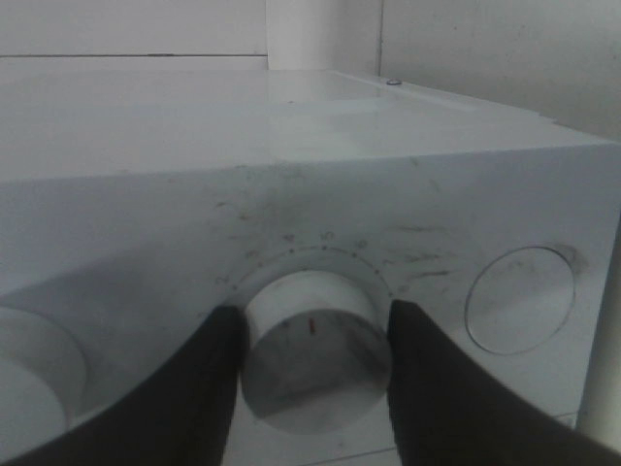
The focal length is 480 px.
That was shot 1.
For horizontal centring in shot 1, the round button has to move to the left.
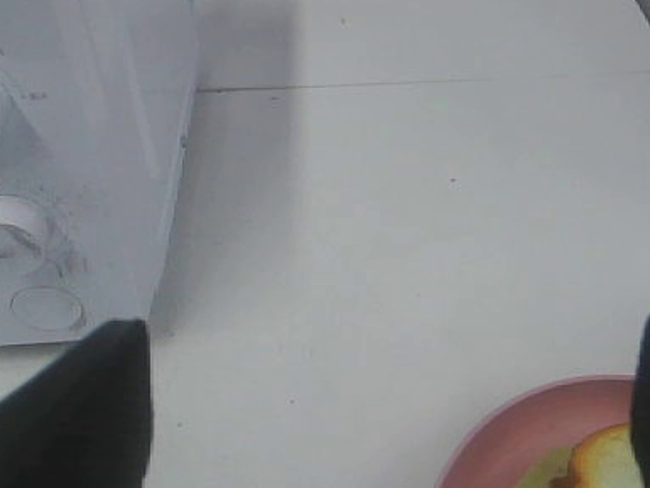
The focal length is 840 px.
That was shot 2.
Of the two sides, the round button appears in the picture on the left.
